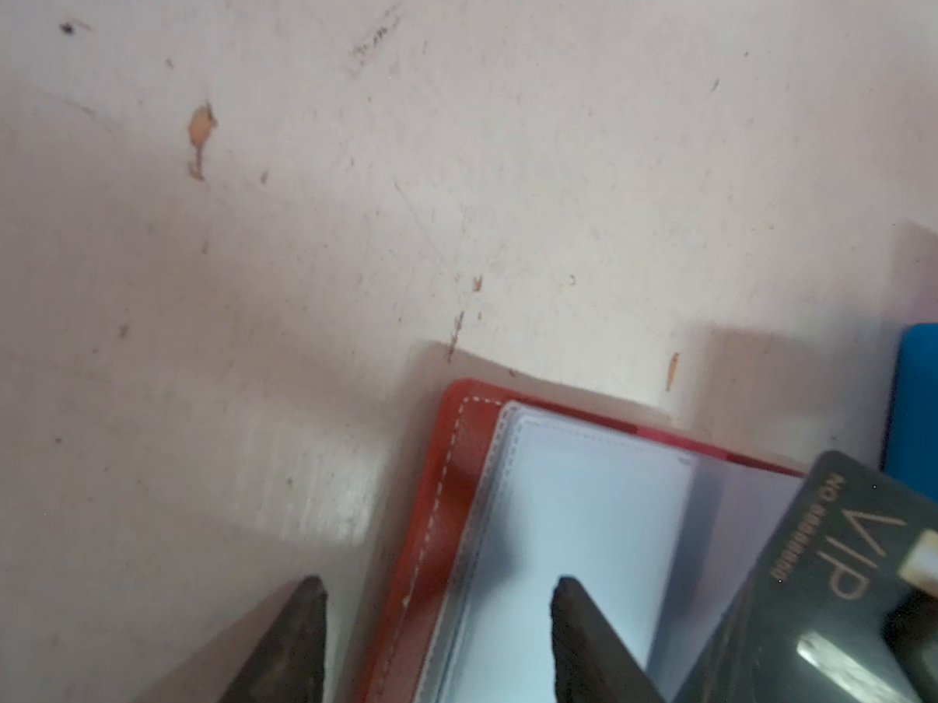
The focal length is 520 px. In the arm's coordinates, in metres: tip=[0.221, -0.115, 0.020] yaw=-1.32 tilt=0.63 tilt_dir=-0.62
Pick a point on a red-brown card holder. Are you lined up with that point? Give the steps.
Red-brown card holder: at (443, 502)
Going straight down, the gripper lands at: (412, 590)
Error right in the picture ≈ 0.006 m
Error up in the picture ≈ 0.016 m
Picture right, in the arm's axes = (cos(yaw), sin(yaw)) = (cos(-1.32), sin(-1.32)) = (0.248, -0.969)
Picture up, in the arm's axes = (-sin(yaw), cos(yaw)) = (0.969, 0.248)
Move = error right · picture right + error up · picture up = 0.006 · (0.248, -0.969) + 0.016 · (0.969, 0.248) = (0.017, -0.002) m
Goal = tip + move = (0.221, -0.115) + (0.017, -0.002) = (0.238, -0.117) m
Distance to move = √(0.017² + (-0.002)²) = 0.017 m
Lined up (within 0.02 m)? 0.017 < 0.02, so yes
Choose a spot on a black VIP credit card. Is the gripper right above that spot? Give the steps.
Black VIP credit card: at (820, 584)
Going straight down, the gripper lands at: (412, 590)
Error right in the picture ≈ 0.081 m
Error up in the picture ≈ -0.004 m
Picture right, in the arm's axes = (cos(yaw), sin(yaw)) = (cos(-1.32), sin(-1.32)) = (0.248, -0.969)
Picture up, in the arm's axes = (-sin(yaw), cos(yaw)) = (0.969, 0.248)
Move = error right · picture right + error up · picture up = 0.081 · (0.248, -0.969) + (-0.004) · (0.969, 0.248) = (0.016, -0.079) m
Goal = tip + move = (0.221, -0.115) + (0.016, -0.079) = (0.237, -0.194) m
Distance to move = √(0.016² + (-0.079)²) = 0.081 m
Lined up (within 0.02 m)? 0.081 ≥ 0.02, so no
